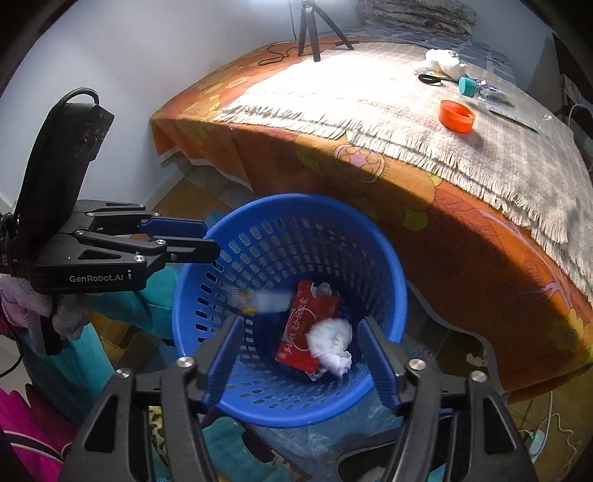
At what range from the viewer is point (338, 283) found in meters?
0.418

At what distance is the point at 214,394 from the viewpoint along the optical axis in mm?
67

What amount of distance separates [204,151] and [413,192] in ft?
1.589

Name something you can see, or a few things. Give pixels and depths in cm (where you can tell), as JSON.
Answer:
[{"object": "long white wrapper", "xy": [259, 301], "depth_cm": 36.9}, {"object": "crumpled white tissue", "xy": [331, 342], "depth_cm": 33.7}, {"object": "tripod", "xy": [312, 37]}]

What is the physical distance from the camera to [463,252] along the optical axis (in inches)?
6.81

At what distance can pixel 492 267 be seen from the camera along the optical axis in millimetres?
152

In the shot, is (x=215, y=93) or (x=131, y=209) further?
(x=215, y=93)

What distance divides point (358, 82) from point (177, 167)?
0.795 meters

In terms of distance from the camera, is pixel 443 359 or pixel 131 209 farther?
pixel 443 359

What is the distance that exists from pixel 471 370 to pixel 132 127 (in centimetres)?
119.3

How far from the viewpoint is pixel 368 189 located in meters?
0.214

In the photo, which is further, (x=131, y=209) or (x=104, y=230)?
(x=131, y=209)

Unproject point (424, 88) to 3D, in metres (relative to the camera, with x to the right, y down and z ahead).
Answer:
(0.196, -0.265, 0.241)

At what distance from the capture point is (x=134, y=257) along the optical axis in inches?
4.05

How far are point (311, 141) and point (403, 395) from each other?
246 mm

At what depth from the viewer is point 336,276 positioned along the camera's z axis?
0.405 m

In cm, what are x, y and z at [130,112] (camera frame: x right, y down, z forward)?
(-58.9, -50.9, 50.6)

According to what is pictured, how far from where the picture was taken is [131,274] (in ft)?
0.314
